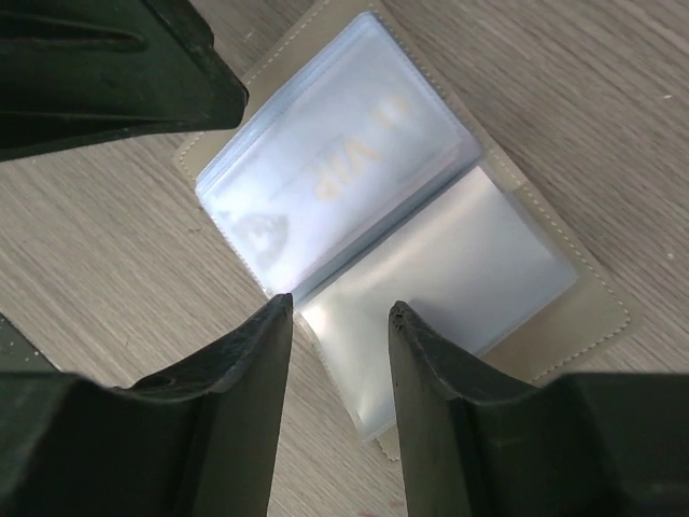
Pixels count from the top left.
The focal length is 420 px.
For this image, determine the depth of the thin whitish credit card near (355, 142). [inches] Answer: 5.9 in.
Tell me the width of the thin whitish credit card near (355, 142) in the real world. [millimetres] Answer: 66 mm.
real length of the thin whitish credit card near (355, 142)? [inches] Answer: 3.7 in.
